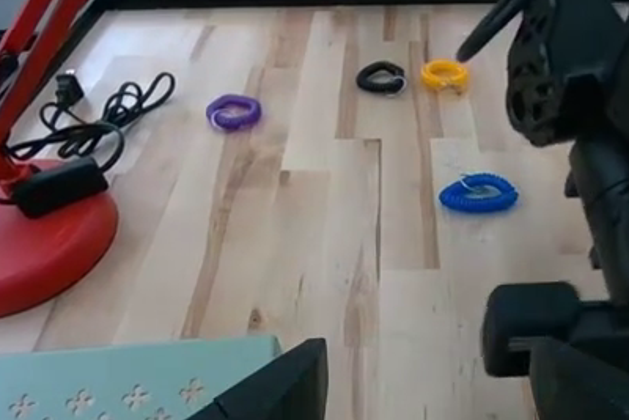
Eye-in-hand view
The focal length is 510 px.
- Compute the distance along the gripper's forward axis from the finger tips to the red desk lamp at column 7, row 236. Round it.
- About 0.25 meters.
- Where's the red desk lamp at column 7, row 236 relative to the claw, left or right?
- Pretty sure it's left.
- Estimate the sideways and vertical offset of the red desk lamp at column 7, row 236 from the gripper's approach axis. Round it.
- Move 0.28 meters left and 0.05 meters down.
